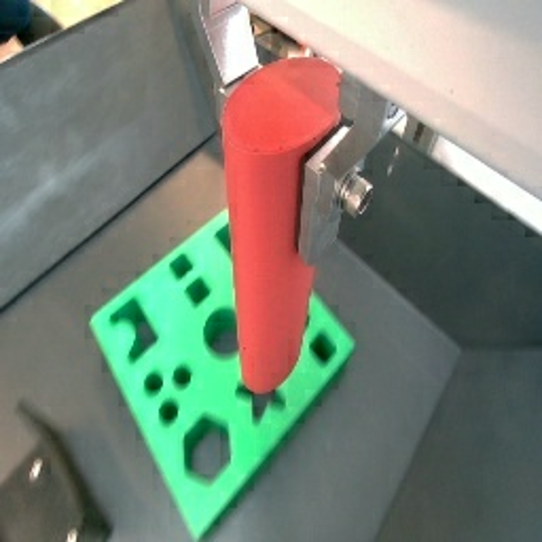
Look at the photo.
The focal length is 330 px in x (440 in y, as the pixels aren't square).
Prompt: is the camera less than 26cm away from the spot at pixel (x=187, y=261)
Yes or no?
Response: no

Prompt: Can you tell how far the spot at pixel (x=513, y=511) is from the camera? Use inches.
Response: 11.4in

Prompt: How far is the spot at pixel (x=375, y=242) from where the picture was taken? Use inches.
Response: 19.0in

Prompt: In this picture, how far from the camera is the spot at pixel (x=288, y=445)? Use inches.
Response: 15.4in

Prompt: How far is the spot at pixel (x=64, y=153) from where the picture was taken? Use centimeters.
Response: 49.5cm

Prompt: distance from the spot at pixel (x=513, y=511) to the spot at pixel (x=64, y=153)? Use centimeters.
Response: 63.4cm

